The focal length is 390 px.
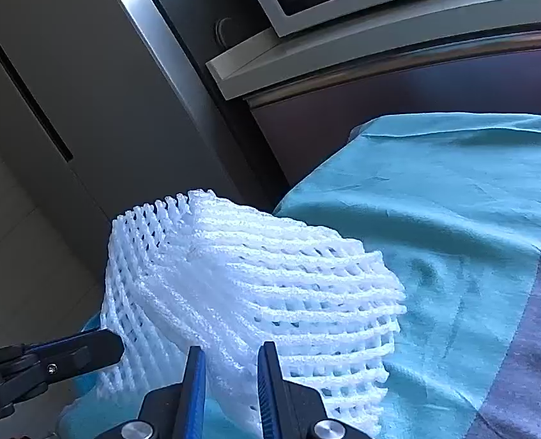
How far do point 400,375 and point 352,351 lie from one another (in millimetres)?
48

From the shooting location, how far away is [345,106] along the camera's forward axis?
630 mm

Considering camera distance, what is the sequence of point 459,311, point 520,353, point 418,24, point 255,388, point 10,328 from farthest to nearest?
point 10,328 → point 418,24 → point 459,311 → point 520,353 → point 255,388

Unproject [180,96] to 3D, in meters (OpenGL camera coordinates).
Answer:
(-0.155, 0.223, -0.664)

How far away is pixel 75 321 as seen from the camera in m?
1.362

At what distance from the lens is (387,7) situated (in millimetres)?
638

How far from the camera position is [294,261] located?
0.153 m

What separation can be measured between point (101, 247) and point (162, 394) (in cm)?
125.7

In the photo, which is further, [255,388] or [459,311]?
[459,311]

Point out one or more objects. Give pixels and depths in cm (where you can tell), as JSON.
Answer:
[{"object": "steel fridge", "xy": [73, 11], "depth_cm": 61.7}, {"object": "shorter net", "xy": [277, 304]}]

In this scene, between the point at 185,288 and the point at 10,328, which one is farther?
the point at 10,328

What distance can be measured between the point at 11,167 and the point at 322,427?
4.791ft

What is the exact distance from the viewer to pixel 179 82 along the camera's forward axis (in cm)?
66.1

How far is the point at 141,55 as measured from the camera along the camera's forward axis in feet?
2.070

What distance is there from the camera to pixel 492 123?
30.8cm

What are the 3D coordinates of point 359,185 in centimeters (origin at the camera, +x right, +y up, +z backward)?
(7.7, 3.0, -33.2)

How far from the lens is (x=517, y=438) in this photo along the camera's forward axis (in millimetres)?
118

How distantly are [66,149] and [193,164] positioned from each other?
455 mm
